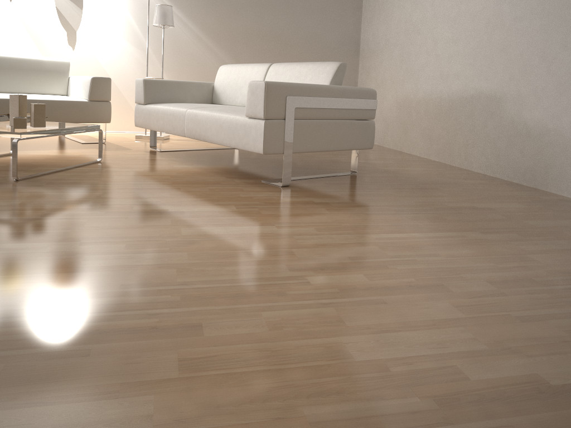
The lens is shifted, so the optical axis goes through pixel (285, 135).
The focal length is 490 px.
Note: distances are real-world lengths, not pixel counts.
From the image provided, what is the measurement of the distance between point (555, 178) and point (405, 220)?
1.38 meters

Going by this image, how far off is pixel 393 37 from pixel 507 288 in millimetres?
3950

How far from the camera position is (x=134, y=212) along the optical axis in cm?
201

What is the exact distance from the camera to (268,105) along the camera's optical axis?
2587mm

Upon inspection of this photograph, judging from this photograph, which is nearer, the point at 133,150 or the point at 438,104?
the point at 133,150

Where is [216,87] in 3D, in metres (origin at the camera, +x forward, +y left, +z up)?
(4.13, 0.58, 0.41)

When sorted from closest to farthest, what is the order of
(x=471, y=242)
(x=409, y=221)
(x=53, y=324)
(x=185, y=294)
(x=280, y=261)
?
(x=53, y=324) → (x=185, y=294) → (x=280, y=261) → (x=471, y=242) → (x=409, y=221)

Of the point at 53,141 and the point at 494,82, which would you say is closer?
the point at 494,82

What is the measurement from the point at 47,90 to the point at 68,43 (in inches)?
35.7

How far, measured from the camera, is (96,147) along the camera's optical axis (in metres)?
3.99

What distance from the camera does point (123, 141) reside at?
14.8 feet

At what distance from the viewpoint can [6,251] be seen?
1.49 m

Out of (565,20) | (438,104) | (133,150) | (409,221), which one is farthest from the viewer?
(438,104)

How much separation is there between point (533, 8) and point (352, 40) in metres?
2.86

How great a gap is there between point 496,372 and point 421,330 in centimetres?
19

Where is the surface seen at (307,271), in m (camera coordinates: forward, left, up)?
(1.45, -0.07, -0.40)

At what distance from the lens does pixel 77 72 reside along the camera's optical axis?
516 centimetres

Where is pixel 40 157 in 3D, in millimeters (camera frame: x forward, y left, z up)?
(3333, 1673, -147)

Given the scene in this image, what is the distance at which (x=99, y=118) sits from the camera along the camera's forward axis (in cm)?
413

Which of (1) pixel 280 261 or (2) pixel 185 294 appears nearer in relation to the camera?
(2) pixel 185 294

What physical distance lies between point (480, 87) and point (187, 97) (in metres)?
2.29

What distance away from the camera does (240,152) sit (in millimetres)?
4085

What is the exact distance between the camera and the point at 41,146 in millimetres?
3899
